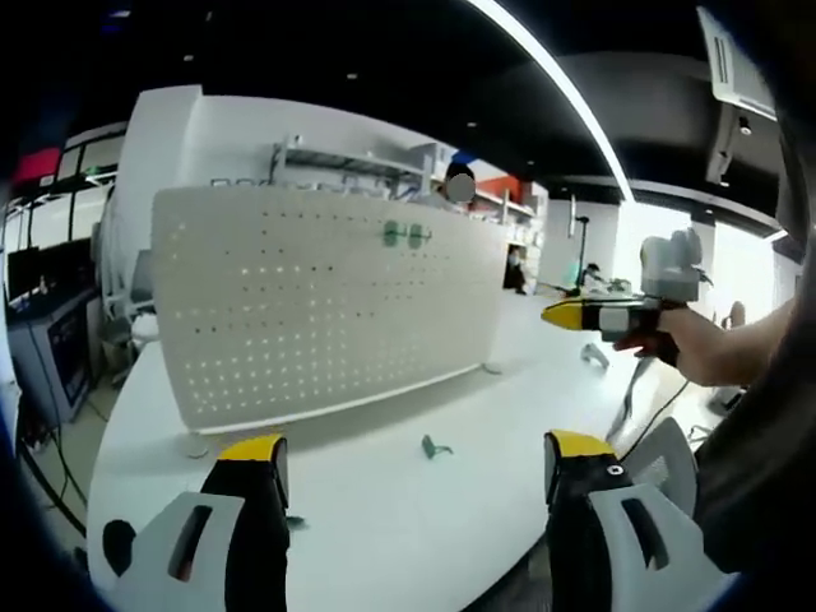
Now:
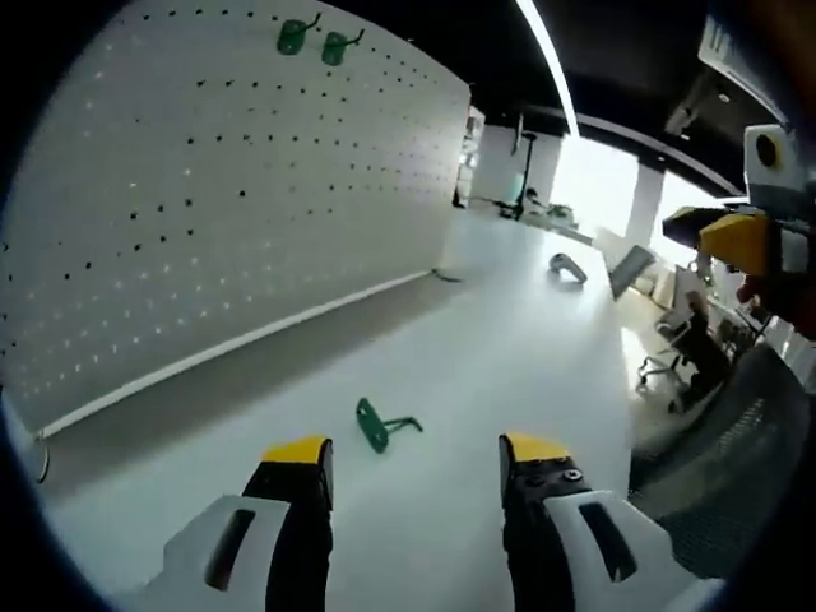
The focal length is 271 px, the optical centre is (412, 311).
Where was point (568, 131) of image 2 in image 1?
[623, 199]
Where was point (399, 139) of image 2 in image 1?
[457, 286]
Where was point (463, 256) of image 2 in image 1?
[508, 351]
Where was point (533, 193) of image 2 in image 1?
[595, 268]
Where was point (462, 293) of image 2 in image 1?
[501, 382]
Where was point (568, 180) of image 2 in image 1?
[626, 250]
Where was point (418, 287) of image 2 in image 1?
[469, 378]
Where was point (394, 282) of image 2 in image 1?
[453, 373]
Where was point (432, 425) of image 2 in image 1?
[459, 452]
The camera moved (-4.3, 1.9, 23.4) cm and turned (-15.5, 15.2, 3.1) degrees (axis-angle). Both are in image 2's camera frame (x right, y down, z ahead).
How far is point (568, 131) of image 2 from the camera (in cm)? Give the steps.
Match in image 1: (623, 199)
Lens distortion: too large to triangulate
Depth: about 386.3 cm
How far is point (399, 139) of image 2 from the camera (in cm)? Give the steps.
Match in image 1: (457, 286)
Lens distortion: too large to triangulate
Depth: about 30.4 cm
